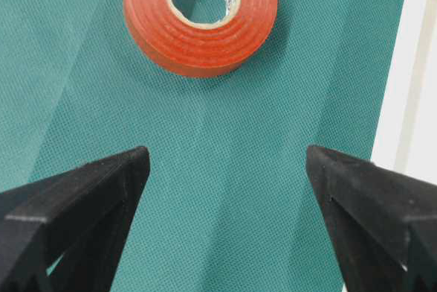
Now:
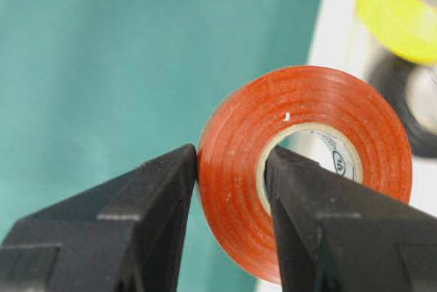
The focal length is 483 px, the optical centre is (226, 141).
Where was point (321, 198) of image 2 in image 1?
on the gripper
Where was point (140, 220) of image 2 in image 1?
on the gripper
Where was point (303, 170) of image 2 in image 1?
on the gripper
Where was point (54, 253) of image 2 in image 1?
on the gripper
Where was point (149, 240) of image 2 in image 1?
on the gripper
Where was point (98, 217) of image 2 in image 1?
on the gripper
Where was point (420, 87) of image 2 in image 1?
out of view
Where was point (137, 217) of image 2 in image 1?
on the gripper
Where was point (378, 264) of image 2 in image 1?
on the gripper
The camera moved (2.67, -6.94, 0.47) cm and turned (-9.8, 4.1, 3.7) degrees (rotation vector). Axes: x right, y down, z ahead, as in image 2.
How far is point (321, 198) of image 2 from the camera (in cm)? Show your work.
Same point in image 1: it moves with the camera, so can't triangulate
Estimated depth ~ 10.0 cm
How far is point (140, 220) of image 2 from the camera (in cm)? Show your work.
Same point in image 1: it moves with the camera, so can't triangulate
Estimated depth ~ 9.0 cm
